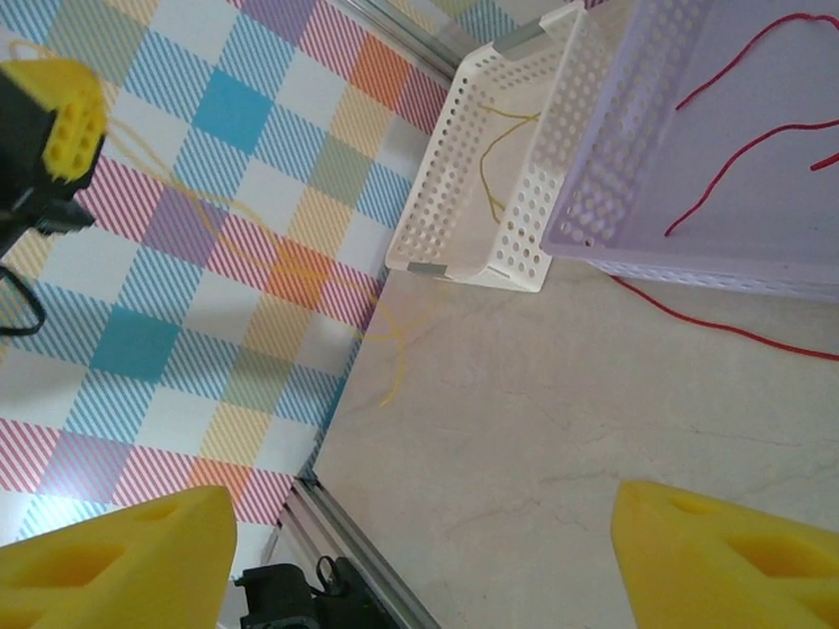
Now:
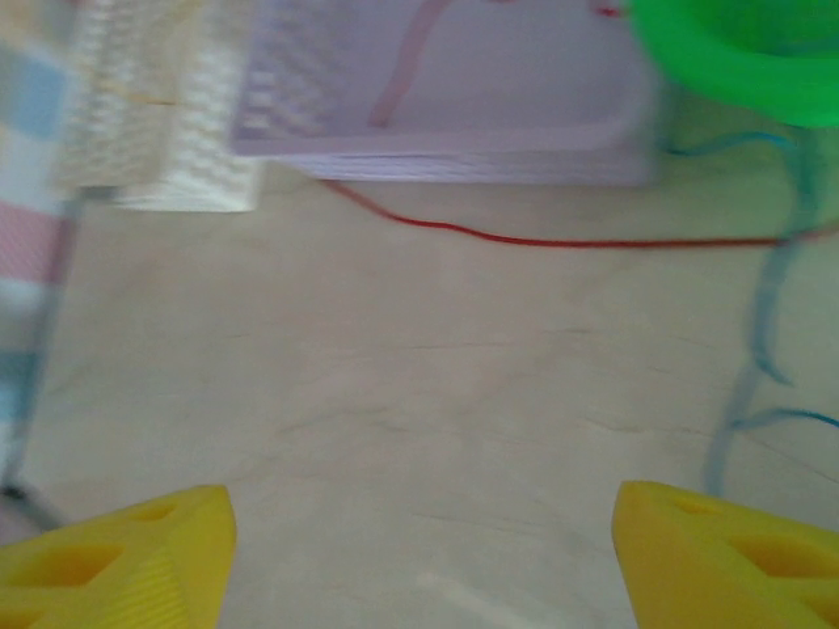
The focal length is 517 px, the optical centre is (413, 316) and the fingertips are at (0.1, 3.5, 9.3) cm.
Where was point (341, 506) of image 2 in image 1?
[594, 556]
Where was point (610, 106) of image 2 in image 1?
out of view
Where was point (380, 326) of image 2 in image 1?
[652, 407]
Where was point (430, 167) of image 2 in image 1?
[718, 279]
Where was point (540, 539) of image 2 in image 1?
out of view
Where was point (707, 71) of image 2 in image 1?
out of view
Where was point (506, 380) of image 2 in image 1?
[782, 478]
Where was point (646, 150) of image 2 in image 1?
out of view
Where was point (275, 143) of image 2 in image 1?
[581, 248]
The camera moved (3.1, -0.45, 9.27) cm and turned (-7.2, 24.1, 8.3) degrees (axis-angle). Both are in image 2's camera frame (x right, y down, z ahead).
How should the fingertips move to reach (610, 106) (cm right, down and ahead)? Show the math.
In image 1: out of view, so can't triangulate
Estimated depth ≈ 27.6 cm
Right of the camera = (x − centre x) × depth / focal length = (610 − 413) × 27.6 / 517 = 10.5 cm
Down from the camera = (y − centre y) × depth / focal length = (106 − 316) × 27.6 / 517 = -11.2 cm
Offset = (right, down, depth) − fingertips = (10.5, -11.2, 27.6) − (0.1, 3.5, 9.3) = (10.4, -14.7, 18.3) cm
If I closed now, would that point be between the fingertips? no
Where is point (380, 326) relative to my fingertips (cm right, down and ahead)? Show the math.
In image 1: (652, 407)
Lens distortion: small
Corrected for the turn = (652, 407) rotated by (7.2, -24.1, -8.3) degrees = (423, 318)
Shift in x = 423 − 380 = 43 px
Pixels from centre = 423 − 413 = 10 px
Depth = (focal length × move right − pixels from centre × move ahead) / shift = (517 × 3.1 − 10 × 9.27) / 43 = (1602.7 − 92.7) / 43 = 1510 / 43 = 35.1 cm
Right of the camera = (x − centre x) × depth / focal length = (380 − 413) × 35.1 / 517 = -2.2 cm
Down from the camera = (y − centre y) × depth / focal length = (326 − 316) × 35.1 / 517 = 0.7 cm
Offset = (right, down, depth) − fingertips = (-2.2, 0.7, 35.1) − (0.1, 3.5, 9.3) = (-2.3, -2.8, 25.8) cm
If I closed now, would that point be between the fingertips? no
